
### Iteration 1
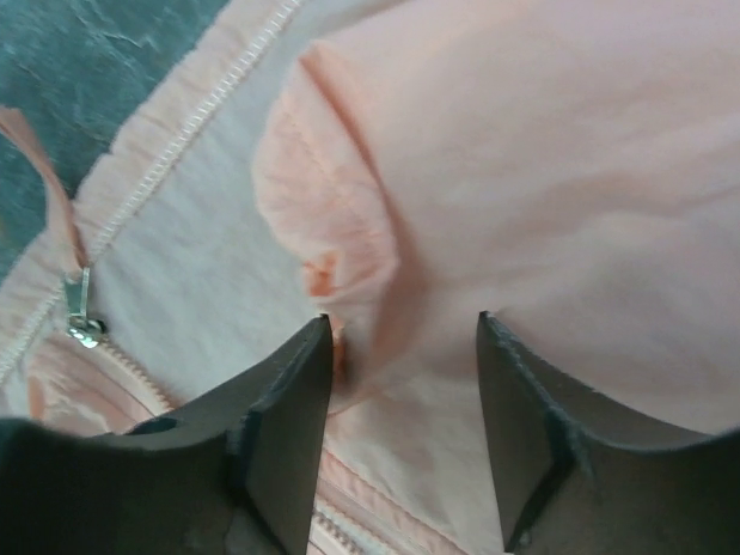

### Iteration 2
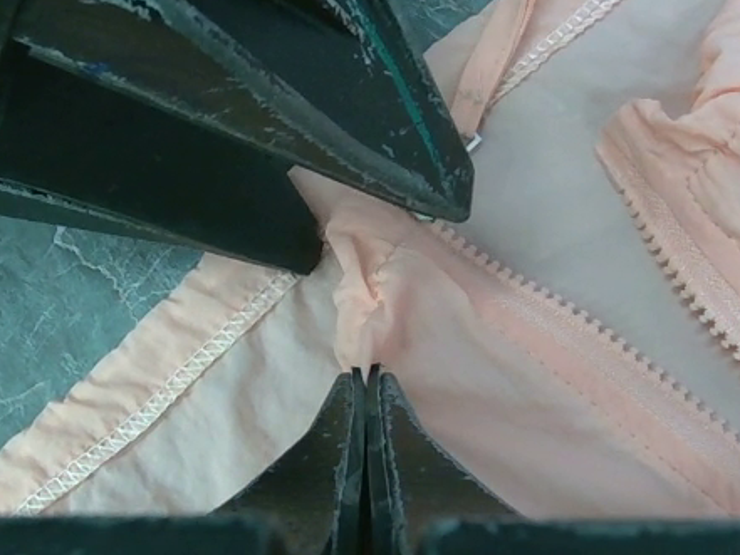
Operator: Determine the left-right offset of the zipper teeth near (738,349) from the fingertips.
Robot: Right: 8 cm.
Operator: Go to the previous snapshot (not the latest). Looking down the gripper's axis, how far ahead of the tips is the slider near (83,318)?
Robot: 2 cm.
